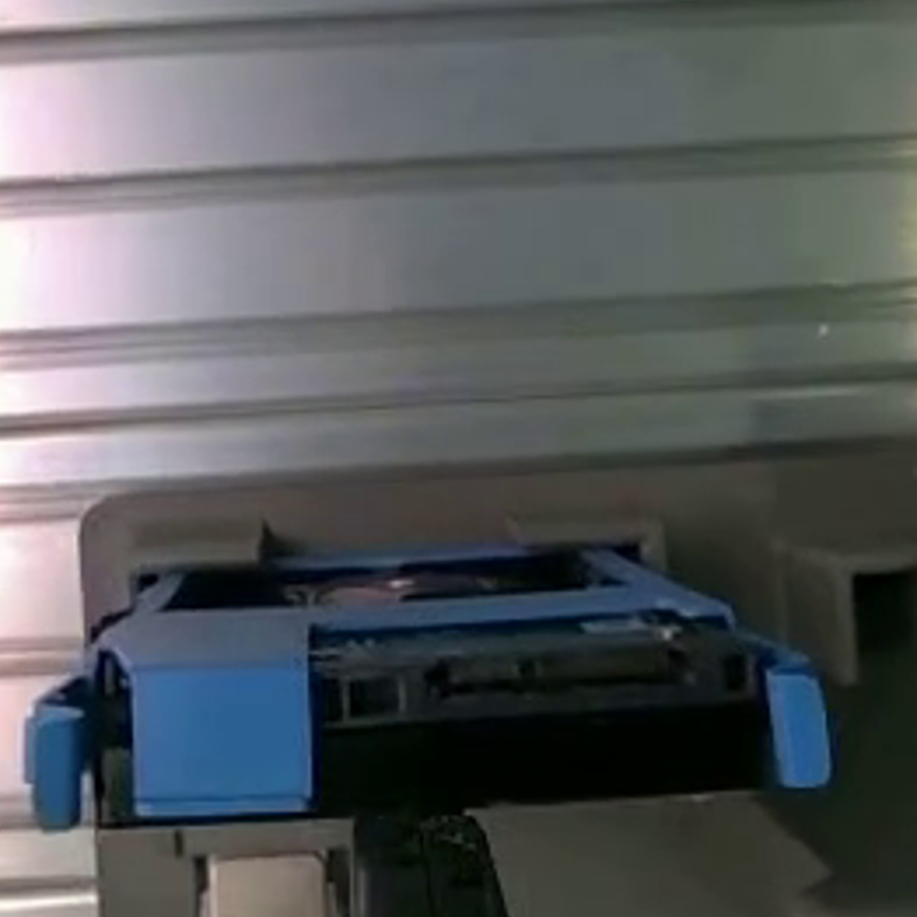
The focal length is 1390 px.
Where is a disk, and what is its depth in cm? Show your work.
Pixel: (425, 701)
Opposite edges: (31, 708), (803, 657)
Size in the image = √((803 - 31)² + (708 - 657)²) = 774 px
Real size ≈ 11.5 cm
Distance from the camera = focal length · real size / size in the image = 1390 · 11.5 / 774 = 20.7 cm
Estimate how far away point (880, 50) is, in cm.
36.8
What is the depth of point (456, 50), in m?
0.365
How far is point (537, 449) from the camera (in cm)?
36.2
